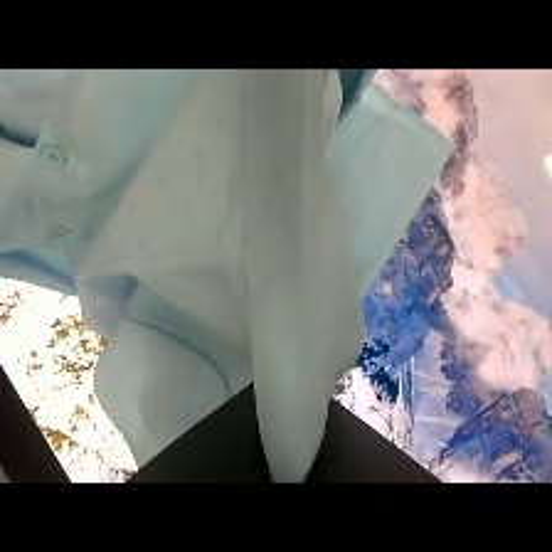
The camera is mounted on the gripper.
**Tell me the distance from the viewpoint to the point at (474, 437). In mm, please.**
563 mm

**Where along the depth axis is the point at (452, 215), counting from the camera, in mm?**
579 mm

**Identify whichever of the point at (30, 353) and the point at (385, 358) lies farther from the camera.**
The point at (385, 358)

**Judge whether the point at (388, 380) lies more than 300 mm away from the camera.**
Yep

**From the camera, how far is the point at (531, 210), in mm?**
594 mm

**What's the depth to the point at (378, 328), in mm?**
555 mm

